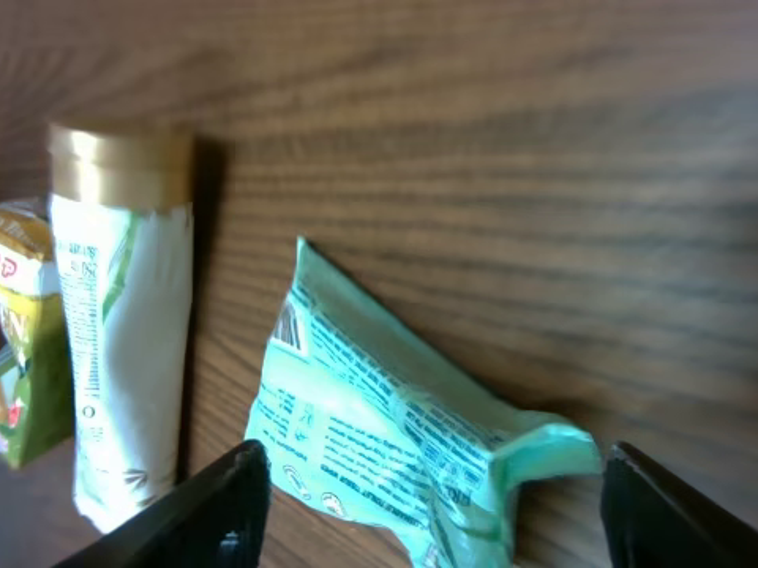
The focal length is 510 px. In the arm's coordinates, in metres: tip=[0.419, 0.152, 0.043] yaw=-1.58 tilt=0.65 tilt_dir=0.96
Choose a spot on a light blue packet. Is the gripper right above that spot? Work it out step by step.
Light blue packet: at (403, 452)
Going straight down, the gripper lands at: (540, 395)
Gap right in the picture ≈ -0.029 m
Gap up in the picture ≈ -0.014 m
Picture right, in the arm's axes = (cos(yaw), sin(yaw)) = (cos(-1.58), sin(-1.58)) = (-0.009, -1.000)
Picture up, in the arm's axes = (-sin(yaw), cos(yaw)) = (1.000, -0.009)
Move = gap right * picture right + gap up * picture up = -0.029 * (-0.009, -1.000) + (-0.014) * (1.000, -0.009) = (-0.014, 0.029) m
New position = tip + move = (0.419, 0.152) + (-0.014, 0.029) = (0.405, 0.181) m
Length of the move = sqrt((-0.014)^2 + 0.029^2) = 0.032 m
Lined up (within 0.02 m)? 0.032 >= 0.02, so no
